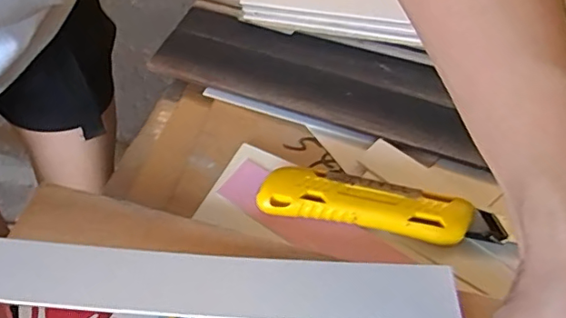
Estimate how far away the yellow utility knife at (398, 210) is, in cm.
32.6
